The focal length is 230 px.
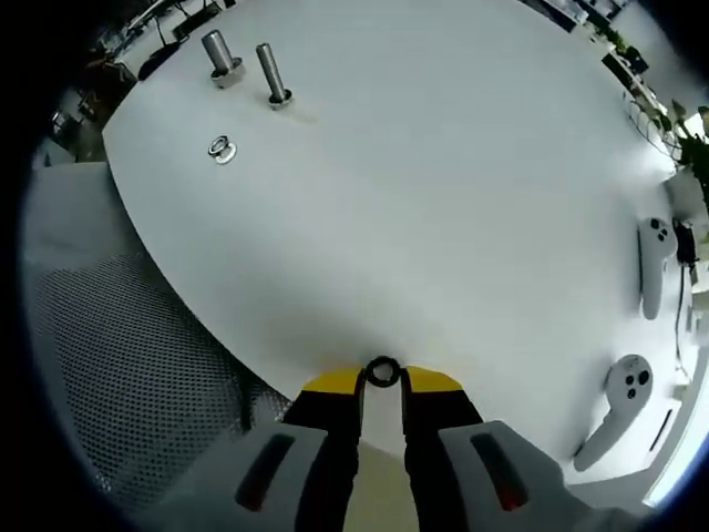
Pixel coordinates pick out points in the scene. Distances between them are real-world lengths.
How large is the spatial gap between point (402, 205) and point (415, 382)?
0.098 m

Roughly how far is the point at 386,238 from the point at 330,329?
0.061 metres

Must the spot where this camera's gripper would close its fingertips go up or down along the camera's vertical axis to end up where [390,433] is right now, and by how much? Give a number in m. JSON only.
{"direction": "down", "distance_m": 0.050}

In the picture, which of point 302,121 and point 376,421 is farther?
point 302,121

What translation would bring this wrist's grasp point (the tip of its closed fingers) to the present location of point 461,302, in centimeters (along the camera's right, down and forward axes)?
(4.3, -3.4, 0.4)

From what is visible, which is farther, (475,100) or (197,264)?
(475,100)

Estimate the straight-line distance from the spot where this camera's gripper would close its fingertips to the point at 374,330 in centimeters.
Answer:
2.1

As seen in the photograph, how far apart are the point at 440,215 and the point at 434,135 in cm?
6.2

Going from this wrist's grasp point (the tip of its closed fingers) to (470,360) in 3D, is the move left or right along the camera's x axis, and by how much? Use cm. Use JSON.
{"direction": "right", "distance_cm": 5.0}

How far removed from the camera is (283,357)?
12.4 cm

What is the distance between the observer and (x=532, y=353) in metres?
0.129

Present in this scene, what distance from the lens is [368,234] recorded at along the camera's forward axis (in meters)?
0.134

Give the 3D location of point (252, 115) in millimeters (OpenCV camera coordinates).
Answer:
(-95, -121, 142)

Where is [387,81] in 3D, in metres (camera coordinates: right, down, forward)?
(0.014, -0.152, 0.149)

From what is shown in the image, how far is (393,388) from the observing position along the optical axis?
124mm

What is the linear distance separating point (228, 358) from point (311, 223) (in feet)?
0.337

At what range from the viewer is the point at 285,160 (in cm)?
13.8

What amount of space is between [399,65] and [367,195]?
142mm

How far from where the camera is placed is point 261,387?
0.399 feet

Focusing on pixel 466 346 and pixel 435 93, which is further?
pixel 435 93

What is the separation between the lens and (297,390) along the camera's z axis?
0.122 m

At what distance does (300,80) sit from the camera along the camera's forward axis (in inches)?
5.81

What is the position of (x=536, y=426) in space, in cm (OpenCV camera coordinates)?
(13.6, 13.1, 12.1)

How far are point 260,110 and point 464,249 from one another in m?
0.186

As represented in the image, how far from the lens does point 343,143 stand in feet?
0.460
